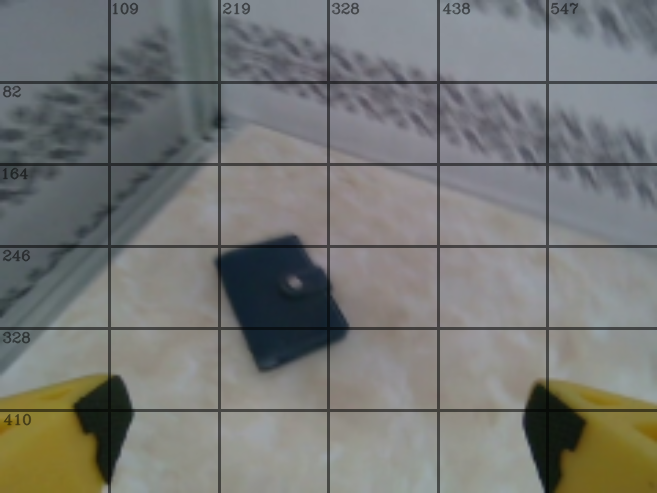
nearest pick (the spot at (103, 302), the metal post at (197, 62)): the spot at (103, 302)
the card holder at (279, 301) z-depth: 12.5 inches
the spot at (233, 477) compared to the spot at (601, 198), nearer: the spot at (233, 477)
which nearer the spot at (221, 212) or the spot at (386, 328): the spot at (386, 328)
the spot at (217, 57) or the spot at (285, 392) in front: the spot at (285, 392)
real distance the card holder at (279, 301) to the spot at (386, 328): 3.6 inches
